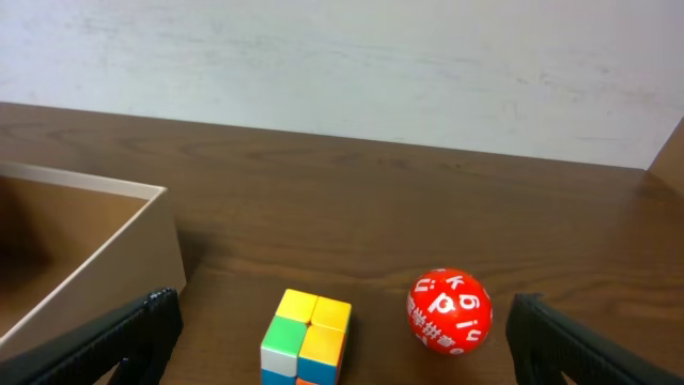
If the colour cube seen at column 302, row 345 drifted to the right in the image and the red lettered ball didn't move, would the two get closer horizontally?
yes
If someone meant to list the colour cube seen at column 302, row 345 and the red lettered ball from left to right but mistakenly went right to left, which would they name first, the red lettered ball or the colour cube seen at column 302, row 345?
the red lettered ball
